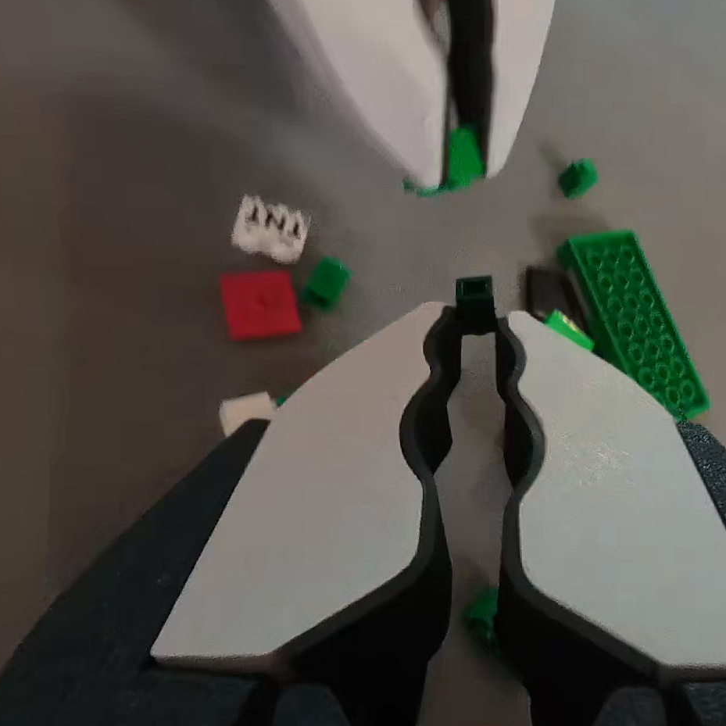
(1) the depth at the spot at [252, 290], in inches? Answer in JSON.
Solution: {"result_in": 6.2}
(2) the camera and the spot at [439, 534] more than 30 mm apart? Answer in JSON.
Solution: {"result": true}
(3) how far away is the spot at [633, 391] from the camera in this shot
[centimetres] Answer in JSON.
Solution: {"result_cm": 9.4}
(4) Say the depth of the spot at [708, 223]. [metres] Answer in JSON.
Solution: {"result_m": 0.222}
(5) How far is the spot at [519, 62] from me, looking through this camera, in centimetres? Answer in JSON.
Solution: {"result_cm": 12.2}
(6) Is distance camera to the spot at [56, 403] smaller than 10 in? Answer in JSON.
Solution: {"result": true}
